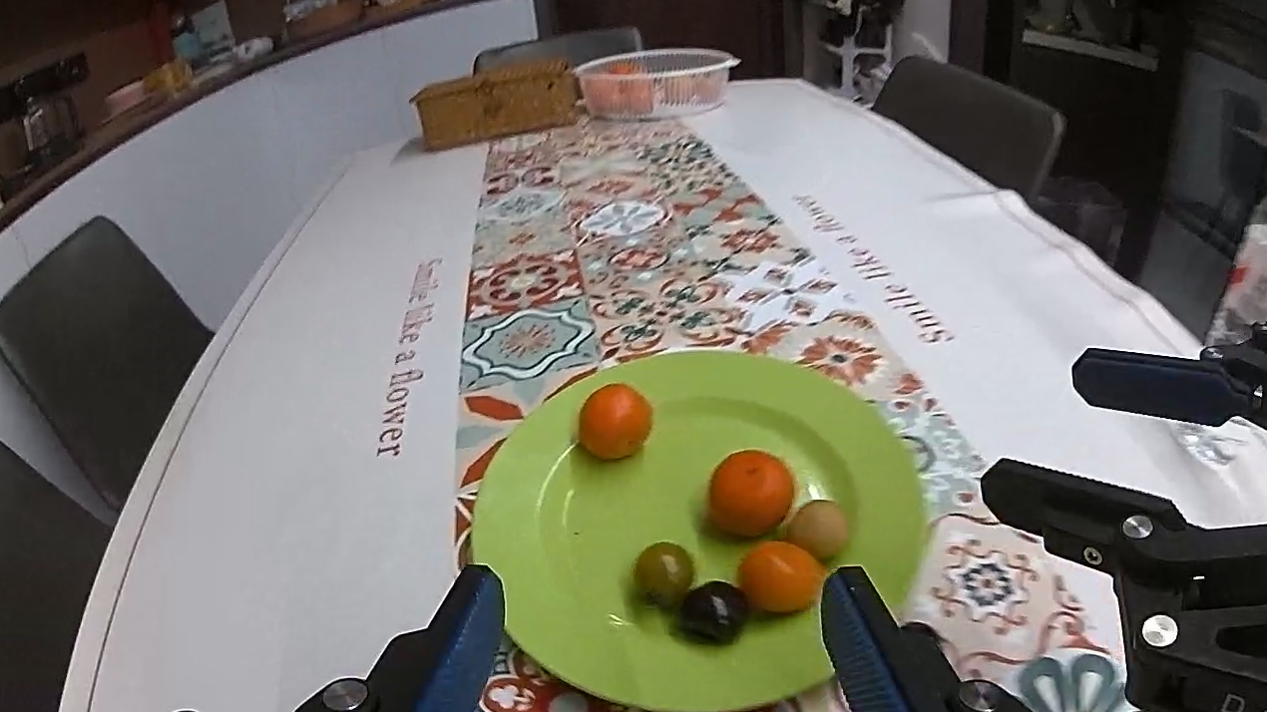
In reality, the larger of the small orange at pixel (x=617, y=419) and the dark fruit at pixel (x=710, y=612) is the small orange.
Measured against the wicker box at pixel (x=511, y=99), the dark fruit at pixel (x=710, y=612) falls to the right in the image.
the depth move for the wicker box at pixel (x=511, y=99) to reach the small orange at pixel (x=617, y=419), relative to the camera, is closer
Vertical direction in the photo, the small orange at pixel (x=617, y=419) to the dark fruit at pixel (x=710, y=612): down.
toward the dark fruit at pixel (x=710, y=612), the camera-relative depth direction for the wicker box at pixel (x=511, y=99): closer
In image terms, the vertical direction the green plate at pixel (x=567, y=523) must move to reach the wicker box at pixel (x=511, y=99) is up.
